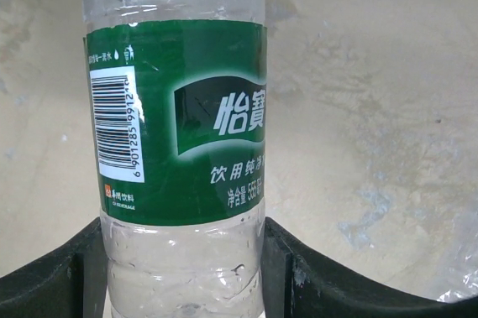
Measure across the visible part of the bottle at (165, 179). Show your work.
Physical size ≈ 5.3 cm
Edges: (99, 179), (263, 179)
Size in pixels = 263 − 99 = 164 px
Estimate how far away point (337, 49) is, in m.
0.354
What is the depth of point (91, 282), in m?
0.113
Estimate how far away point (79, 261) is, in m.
0.101
